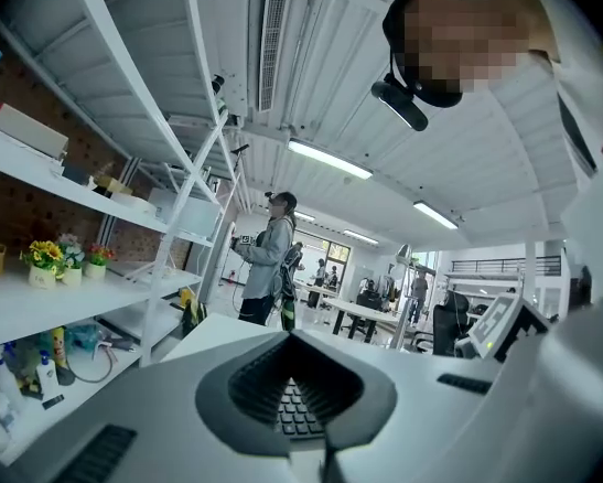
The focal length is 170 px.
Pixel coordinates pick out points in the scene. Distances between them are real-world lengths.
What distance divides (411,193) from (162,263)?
3565 millimetres

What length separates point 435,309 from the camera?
109.2cm

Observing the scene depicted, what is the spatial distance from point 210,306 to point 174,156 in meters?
2.590

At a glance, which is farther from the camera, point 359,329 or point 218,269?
point 359,329

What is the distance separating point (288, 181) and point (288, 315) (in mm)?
2997

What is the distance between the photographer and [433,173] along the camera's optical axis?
2087 millimetres

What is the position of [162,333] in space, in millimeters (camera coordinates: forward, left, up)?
(940, 1078, -724)

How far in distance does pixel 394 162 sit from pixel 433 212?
1098mm

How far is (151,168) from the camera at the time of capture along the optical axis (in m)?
0.954

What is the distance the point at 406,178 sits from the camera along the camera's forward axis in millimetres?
2434

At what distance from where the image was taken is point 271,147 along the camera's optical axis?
8.344ft

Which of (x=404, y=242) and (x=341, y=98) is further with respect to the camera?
(x=404, y=242)

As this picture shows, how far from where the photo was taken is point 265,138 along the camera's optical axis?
2143 millimetres

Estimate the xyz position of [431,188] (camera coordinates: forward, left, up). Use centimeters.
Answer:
(239.6, -222.0, 91.4)

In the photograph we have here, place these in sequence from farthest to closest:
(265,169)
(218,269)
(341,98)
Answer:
(265,169)
(218,269)
(341,98)

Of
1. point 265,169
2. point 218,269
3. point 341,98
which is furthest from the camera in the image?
point 265,169

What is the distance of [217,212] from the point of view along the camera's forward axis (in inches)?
41.54

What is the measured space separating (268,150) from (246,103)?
120.4cm

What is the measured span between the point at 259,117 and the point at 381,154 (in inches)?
71.41

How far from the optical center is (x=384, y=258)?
15.423 ft

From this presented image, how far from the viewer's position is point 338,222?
448.3 cm

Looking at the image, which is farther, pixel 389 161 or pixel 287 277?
pixel 389 161

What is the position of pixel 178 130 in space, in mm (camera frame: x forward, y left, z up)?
(1080, 1064, 994)
